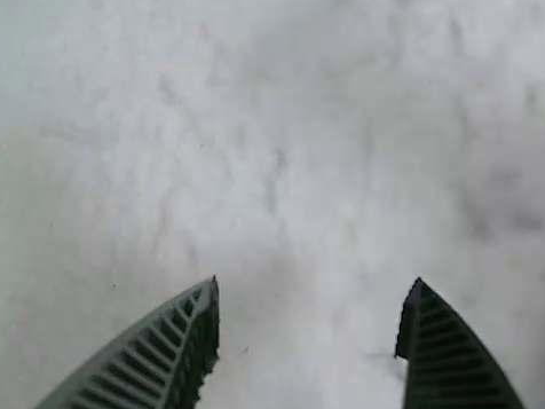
Operator: What depth does the camera see the surface at (x=412, y=148) at, in m? Digits only.
Robot: 0.180
Operator: In this picture, how far from the camera is the surface at (x=486, y=203), in m? Digits only.
Robot: 0.172
Operator: How much distance separates the camera from the surface at (x=402, y=209), in m? Digits only.
Robot: 0.176
Operator: Find the distance between the surface at (x=252, y=65) and the surface at (x=486, y=203). In m, please. Digits only.
Robot: 0.097
